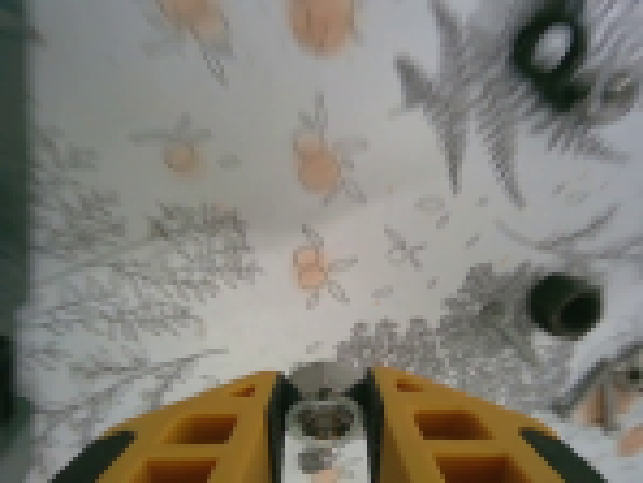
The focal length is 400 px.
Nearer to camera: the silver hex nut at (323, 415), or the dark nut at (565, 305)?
The silver hex nut
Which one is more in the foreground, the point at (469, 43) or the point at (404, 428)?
The point at (404, 428)
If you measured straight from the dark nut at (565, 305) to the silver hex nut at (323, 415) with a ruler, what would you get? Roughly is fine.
Approx. 4 inches
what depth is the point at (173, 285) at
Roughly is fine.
Approx. 5 inches
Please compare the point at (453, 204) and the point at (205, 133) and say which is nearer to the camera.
The point at (205, 133)
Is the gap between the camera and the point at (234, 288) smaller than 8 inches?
Yes
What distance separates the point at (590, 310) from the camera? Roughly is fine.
Approx. 6 inches
